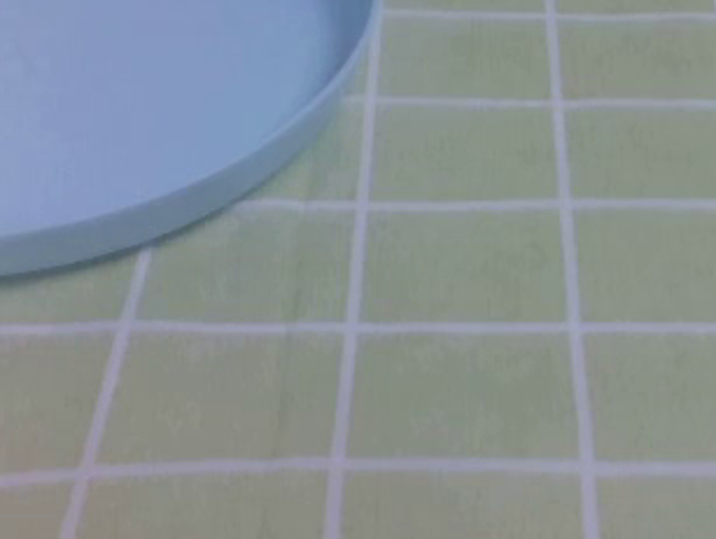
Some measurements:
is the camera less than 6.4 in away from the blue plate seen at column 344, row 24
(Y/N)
N
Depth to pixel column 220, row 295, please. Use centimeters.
approx. 34 cm
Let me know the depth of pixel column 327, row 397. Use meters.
approx. 0.31 m
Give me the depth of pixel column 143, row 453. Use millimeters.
approx. 304 mm
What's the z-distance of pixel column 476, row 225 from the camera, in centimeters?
approx. 35 cm
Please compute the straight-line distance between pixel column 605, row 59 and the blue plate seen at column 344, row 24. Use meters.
approx. 0.07 m
